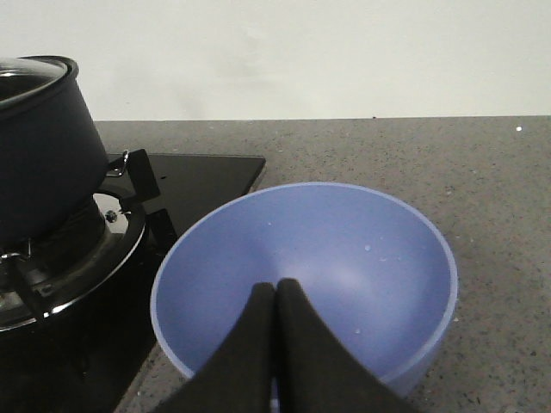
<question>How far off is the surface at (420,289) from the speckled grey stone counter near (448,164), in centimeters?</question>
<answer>~21 cm</answer>
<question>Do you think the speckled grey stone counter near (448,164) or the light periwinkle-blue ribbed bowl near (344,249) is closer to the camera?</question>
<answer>Looks like the light periwinkle-blue ribbed bowl.</answer>
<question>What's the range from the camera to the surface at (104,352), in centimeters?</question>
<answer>It's about 27 cm away.</answer>
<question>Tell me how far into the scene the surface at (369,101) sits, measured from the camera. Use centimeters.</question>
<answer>Depth: 49 cm.</answer>
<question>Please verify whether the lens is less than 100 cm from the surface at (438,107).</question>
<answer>yep</answer>
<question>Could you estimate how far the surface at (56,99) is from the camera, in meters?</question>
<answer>It's roughly 0.27 m from the lens.</answer>
